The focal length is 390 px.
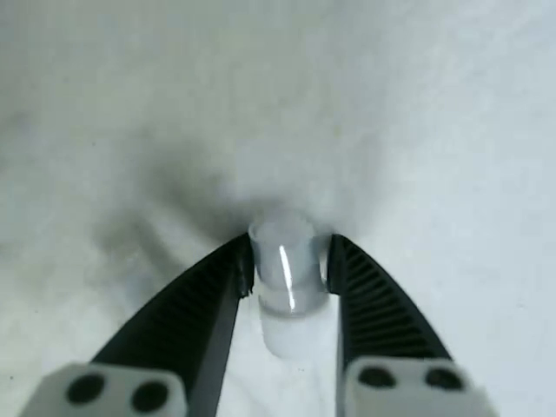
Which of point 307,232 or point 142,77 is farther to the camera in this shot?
point 307,232

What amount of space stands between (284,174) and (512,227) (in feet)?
0.274

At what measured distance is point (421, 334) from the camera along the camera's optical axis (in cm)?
8.8

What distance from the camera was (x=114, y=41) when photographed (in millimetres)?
94

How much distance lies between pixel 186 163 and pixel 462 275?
10.6 centimetres

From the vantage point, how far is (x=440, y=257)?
139mm

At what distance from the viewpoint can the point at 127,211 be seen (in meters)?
0.114

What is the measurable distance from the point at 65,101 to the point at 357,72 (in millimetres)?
76

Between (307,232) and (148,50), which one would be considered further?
(307,232)

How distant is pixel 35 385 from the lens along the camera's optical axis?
0.141 metres

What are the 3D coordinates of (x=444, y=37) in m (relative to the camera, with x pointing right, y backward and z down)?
(0.043, -0.107, -0.046)

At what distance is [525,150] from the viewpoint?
0.125 m

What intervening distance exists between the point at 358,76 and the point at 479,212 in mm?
64

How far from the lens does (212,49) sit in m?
0.098

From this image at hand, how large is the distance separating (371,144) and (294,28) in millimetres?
39

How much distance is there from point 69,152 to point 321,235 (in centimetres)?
7.7

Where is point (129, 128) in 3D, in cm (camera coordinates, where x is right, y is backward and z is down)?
(-4.1, -10.3, -2.1)

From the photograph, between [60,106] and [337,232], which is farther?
[337,232]

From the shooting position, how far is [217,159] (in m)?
0.109

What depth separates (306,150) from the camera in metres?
0.115

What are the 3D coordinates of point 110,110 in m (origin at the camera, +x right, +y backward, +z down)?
(-0.045, -0.101, -0.025)
